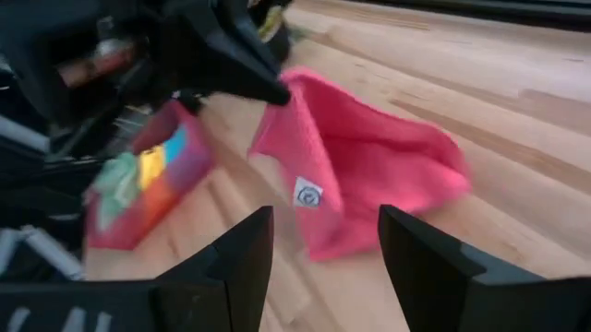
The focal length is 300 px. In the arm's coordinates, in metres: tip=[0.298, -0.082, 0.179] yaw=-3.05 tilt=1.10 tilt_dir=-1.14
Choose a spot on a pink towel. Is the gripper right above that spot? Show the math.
Pink towel: at (367, 171)
Where the gripper would land: (447, 310)
Gap right in the image: about -0.034 m
Gap up in the image: about 0.127 m
Image right, in the arm's axes = (cos(yaw), sin(yaw)) = (cos(-3.05), sin(-3.05)) = (-0.996, -0.091)
Image up, in the arm's axes = (-sin(yaw), cos(yaw)) = (0.091, -0.996)
Move = gap right * image right + gap up * image up = -0.034 * (-0.996, -0.091) + 0.127 * (0.091, -0.996) = (0.045, -0.123) m
Goal = tip + move = (0.298, -0.082) + (0.045, -0.123) = (0.343, -0.205) m
Length of the move = sqrt(0.045^2 + (-0.123)^2) = 0.131 m
Lined up (within 0.02 m)? 0.131 >= 0.02, so no
